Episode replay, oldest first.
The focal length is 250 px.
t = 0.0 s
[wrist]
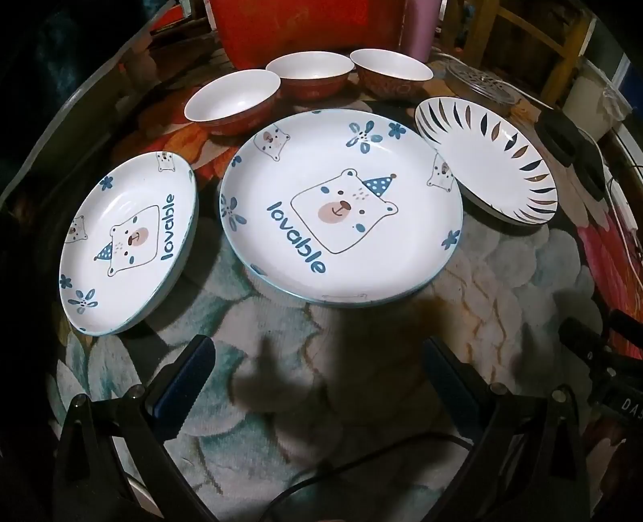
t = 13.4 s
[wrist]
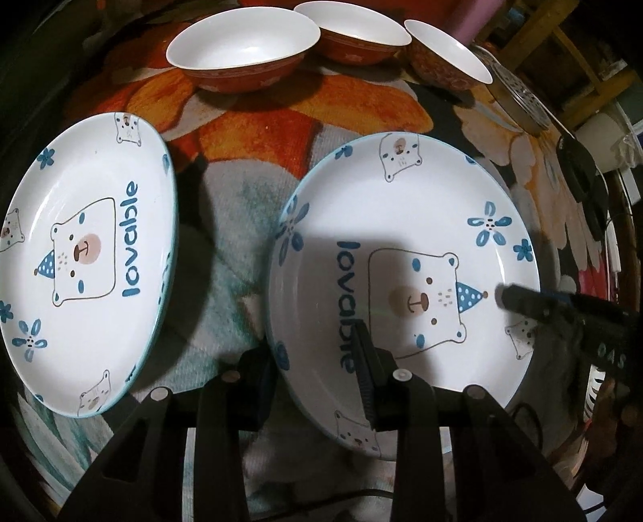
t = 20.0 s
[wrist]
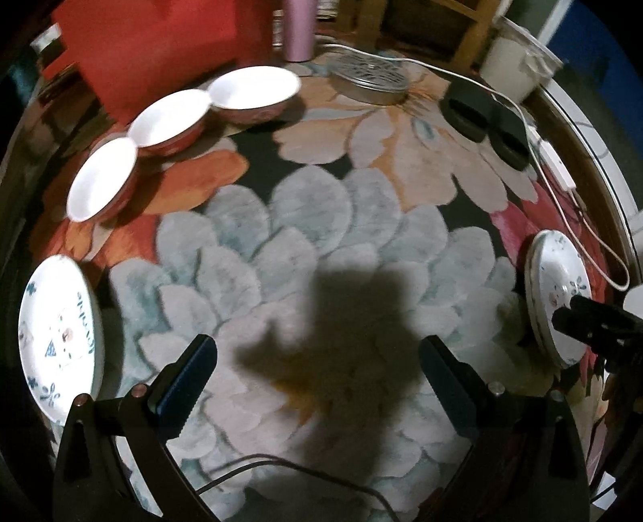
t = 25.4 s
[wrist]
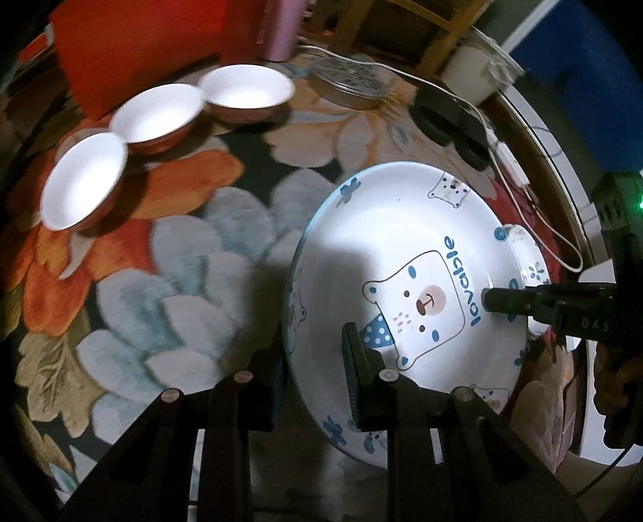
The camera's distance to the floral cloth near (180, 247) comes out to 19.8 centimetres.
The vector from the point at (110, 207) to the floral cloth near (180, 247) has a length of 8.4 centimetres.
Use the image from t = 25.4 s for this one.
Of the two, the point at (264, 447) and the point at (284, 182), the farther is the point at (284, 182).
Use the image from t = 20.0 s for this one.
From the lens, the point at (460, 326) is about 21.7 centimetres away.
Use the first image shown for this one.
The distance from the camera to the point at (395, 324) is 16.9 centimetres.
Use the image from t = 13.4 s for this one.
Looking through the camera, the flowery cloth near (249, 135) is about 14.7 centimetres away.
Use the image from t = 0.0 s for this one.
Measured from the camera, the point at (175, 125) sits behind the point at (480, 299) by 9.4 centimetres.
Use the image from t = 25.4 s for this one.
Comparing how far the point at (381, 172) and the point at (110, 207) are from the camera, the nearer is the point at (381, 172).
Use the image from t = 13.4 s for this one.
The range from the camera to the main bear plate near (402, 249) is 14.2 centimetres.
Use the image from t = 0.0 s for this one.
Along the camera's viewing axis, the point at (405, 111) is 26.6 centimetres out.
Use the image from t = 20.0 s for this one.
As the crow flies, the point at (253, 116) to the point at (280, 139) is 4.5 centimetres.
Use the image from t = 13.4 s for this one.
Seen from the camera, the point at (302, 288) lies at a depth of 12.3 centimetres.
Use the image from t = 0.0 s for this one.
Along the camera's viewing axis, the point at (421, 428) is 13.7 centimetres out.
